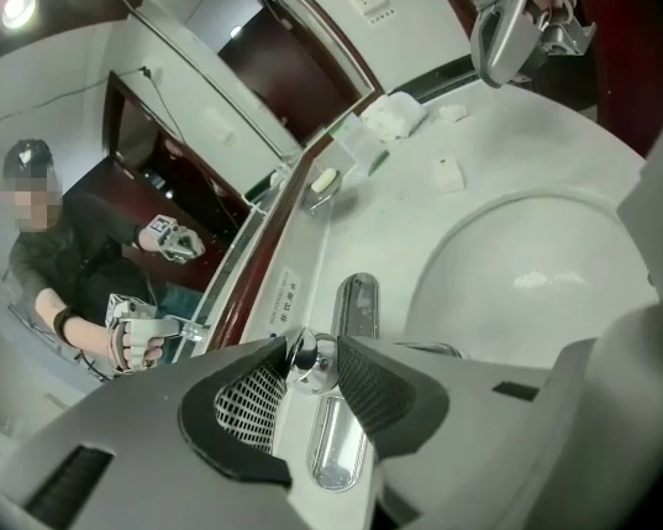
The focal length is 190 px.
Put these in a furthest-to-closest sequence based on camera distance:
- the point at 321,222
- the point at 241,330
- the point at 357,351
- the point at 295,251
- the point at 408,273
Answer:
the point at 321,222 → the point at 295,251 → the point at 408,273 → the point at 241,330 → the point at 357,351

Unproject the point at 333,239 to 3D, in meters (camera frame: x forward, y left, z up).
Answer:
(0.377, -0.005, 0.053)

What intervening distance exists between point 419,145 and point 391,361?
0.485 metres

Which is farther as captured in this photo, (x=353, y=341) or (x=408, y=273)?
(x=408, y=273)

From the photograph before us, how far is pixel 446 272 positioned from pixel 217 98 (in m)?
0.917

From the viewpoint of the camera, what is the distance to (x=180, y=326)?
24.4 cm

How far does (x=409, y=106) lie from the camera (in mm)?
399

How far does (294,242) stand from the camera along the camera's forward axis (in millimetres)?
310

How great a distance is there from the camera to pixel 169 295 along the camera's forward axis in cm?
61.4

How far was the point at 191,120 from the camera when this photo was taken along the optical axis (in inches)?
21.54

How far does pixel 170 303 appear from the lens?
24.11 inches

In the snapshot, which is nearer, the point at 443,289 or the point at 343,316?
the point at 443,289

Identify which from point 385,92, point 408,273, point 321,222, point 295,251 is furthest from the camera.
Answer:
point 385,92

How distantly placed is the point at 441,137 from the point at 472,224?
0.278 metres

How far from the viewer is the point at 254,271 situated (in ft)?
0.767

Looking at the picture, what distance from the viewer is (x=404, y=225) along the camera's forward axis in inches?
11.38

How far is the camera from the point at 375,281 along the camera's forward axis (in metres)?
0.265

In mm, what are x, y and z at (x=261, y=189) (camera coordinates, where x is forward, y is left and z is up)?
(861, 359, 385)

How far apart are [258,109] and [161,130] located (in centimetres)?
61.3

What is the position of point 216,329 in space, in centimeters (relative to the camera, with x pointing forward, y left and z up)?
(18.1, 12.5, -7.5)

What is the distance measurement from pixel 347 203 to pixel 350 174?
121 mm

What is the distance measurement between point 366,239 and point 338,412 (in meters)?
0.257

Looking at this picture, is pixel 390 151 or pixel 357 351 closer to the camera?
pixel 357 351
